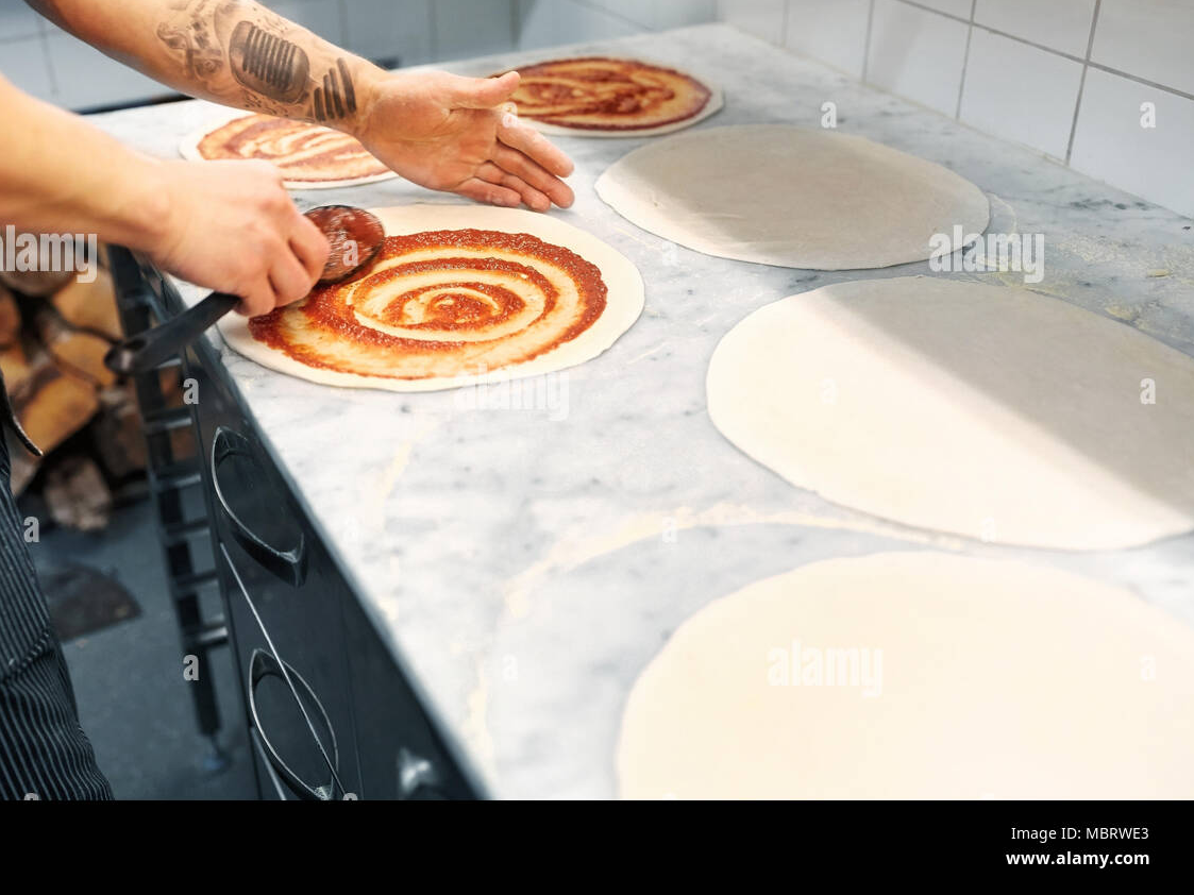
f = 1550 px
### What distance is there between the pizza dough round at pixel (x=468, y=300) and the metal spoon at pixel (x=189, y=324)? Use centimetres.
21.8

### What distance separates the surface at (x=741, y=229) from the camera? Use centimetres.
125.1

### i need the depth for the metal spoon
Use centimetres.
102.0

### distance camera the stack of firewood
Use centimetres.
204.3

### Distance between the spiral of tomato sauce at pixel (x=442, y=306) and the surface at (x=978, y=592) please
Use centimetres.
44.4

### How far off is the pizza dough round at pixel (x=468, y=300) from whoever took this picture? Use centimetres.
114.1

